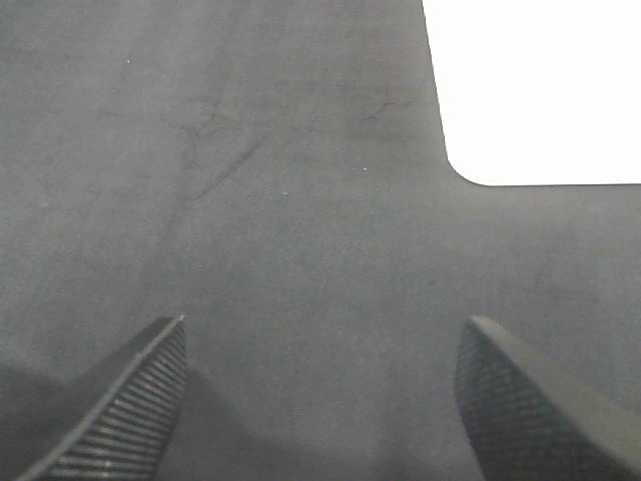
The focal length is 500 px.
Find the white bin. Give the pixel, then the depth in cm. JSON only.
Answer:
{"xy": [537, 84], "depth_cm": 46.4}

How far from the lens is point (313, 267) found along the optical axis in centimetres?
36.7

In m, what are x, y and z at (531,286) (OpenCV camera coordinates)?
(0.147, 0.044, 0.352)

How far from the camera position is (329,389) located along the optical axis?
1.047 ft

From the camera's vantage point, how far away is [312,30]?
524 mm

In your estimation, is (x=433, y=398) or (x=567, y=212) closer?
(x=433, y=398)

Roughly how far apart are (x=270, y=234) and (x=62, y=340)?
160 mm

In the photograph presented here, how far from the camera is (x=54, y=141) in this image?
450mm

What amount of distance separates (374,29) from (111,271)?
0.347m

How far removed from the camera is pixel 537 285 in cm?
35.2

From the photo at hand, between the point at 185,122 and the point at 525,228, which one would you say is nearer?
the point at 525,228

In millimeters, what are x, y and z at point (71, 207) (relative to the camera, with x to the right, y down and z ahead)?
(-201, -12, 409)

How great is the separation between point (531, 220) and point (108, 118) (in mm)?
376

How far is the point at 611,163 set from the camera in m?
0.409

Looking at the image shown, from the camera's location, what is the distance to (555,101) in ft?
1.479

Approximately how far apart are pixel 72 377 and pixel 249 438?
12.5 centimetres

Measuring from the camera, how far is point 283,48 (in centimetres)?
50.9

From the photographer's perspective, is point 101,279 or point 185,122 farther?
point 185,122
